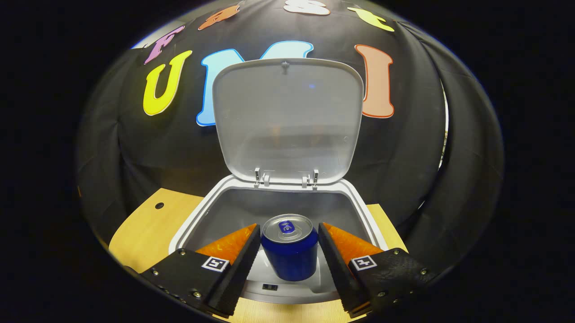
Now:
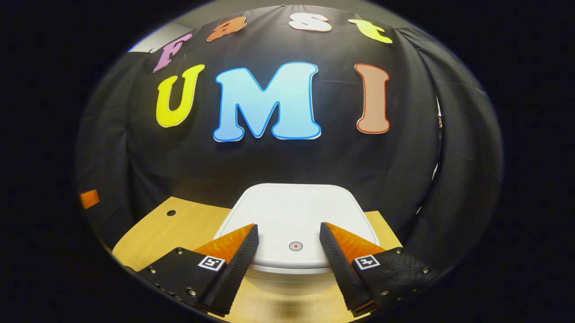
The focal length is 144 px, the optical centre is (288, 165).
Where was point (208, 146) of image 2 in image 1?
[193, 132]
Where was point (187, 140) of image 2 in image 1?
[172, 127]
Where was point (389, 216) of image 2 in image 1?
[390, 209]
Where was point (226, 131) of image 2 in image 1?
[209, 114]
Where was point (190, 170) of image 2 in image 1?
[177, 160]
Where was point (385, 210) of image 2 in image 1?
[386, 203]
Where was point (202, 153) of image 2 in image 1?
[187, 140]
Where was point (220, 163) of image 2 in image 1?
[206, 150]
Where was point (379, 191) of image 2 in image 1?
[380, 182]
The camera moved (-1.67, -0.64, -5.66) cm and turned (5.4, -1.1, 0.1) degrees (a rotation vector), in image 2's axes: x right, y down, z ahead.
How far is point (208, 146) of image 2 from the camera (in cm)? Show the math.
Match in image 1: (193, 132)
Lens distortion: too large to triangulate
Depth ≈ 46.5 cm
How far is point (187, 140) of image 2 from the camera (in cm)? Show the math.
Match in image 1: (172, 127)
Lens distortion: too large to triangulate
Depth ≈ 45.9 cm
